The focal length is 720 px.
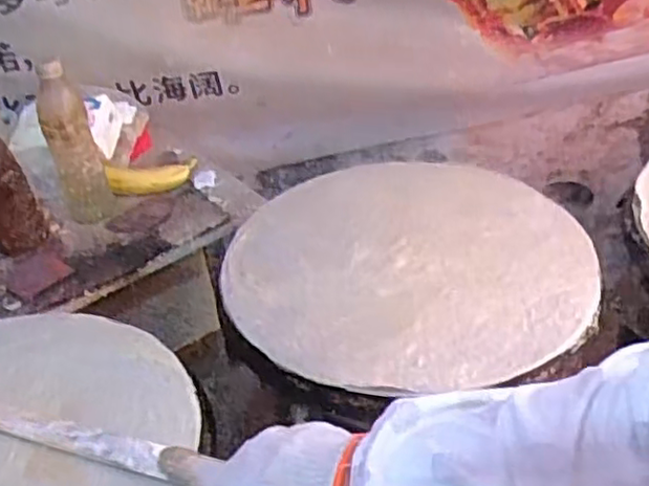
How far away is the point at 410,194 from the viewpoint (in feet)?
2.834

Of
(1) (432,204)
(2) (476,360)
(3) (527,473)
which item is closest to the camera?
(3) (527,473)

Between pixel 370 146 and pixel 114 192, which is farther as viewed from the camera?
pixel 370 146

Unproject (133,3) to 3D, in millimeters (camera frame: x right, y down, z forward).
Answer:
(-314, -395, 1176)

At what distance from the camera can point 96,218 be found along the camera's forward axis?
1032 mm

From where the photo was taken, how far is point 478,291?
712 mm

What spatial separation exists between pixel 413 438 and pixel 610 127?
121.1 centimetres

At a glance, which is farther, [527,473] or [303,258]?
[303,258]

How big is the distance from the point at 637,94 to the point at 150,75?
94.8 centimetres

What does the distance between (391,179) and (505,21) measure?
0.546m

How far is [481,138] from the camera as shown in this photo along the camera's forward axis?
141.0 cm

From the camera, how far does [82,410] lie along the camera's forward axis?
0.629 m

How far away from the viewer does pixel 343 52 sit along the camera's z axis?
1.263 m

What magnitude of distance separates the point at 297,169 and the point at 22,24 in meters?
0.541

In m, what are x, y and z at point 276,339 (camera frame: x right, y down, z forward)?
(-0.047, 0.094, 0.691)

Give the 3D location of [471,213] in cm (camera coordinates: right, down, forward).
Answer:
(17.0, -3.5, 83.2)

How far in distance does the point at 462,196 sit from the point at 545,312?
0.214m

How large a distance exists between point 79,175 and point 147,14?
13.69 inches

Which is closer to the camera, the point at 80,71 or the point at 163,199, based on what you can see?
the point at 163,199

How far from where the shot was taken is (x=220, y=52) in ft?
4.030

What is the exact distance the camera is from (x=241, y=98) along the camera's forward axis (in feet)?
4.243

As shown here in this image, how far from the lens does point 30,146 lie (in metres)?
1.100

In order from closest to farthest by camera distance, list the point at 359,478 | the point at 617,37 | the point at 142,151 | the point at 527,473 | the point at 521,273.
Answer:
the point at 527,473
the point at 359,478
the point at 521,273
the point at 142,151
the point at 617,37
